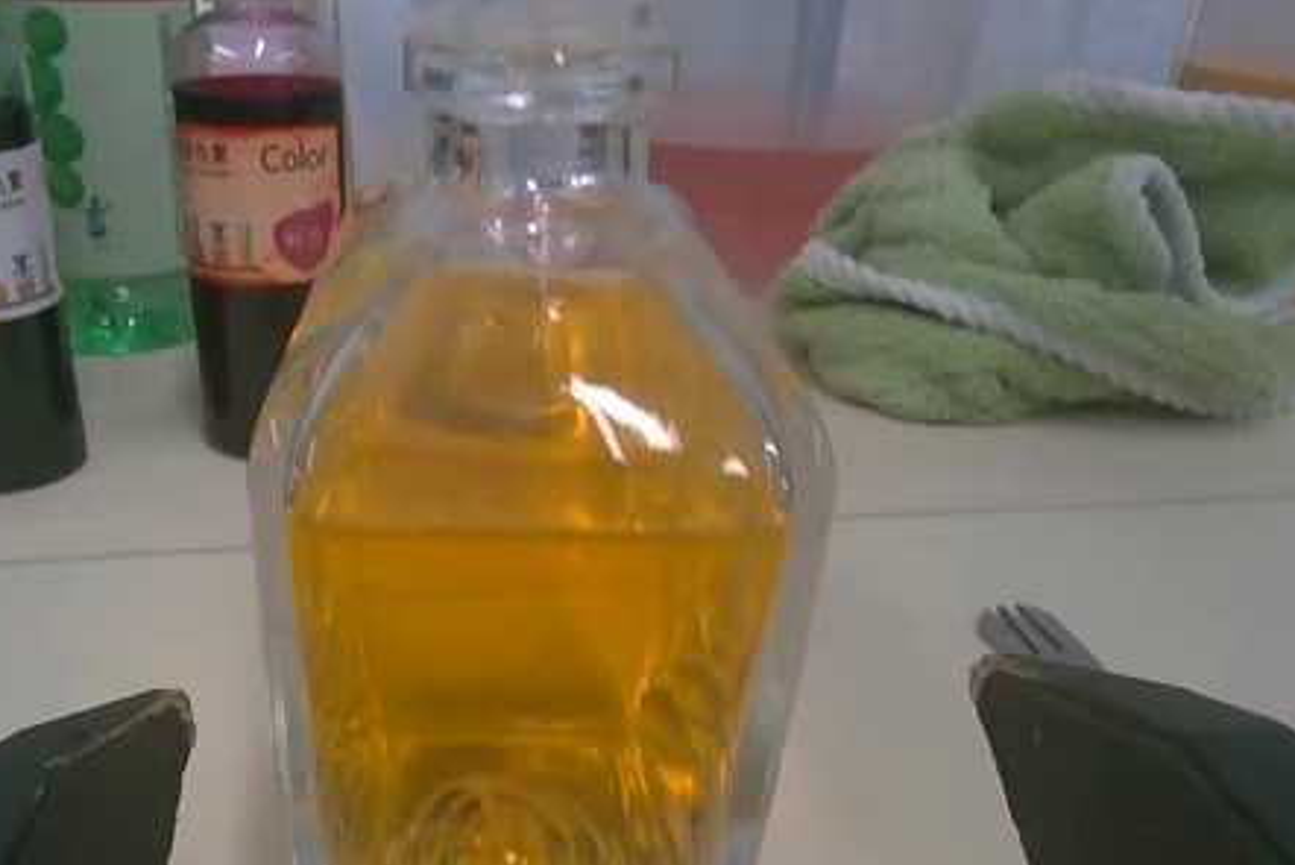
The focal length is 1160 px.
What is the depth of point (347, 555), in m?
0.109
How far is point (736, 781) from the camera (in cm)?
12.1
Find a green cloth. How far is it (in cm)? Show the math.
Pixel: (1088, 241)
Endpoints: (1072, 83), (1076, 406)
Size in the image = √((1076 − 1072)² + (406 − 83)²) = 323 px
Physical size ≈ 8.8 cm
Depth = focal length × physical size ÷ size in the image = 1160 × 8.8 ÷ 323 = 31.6 cm
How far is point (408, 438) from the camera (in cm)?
10.8
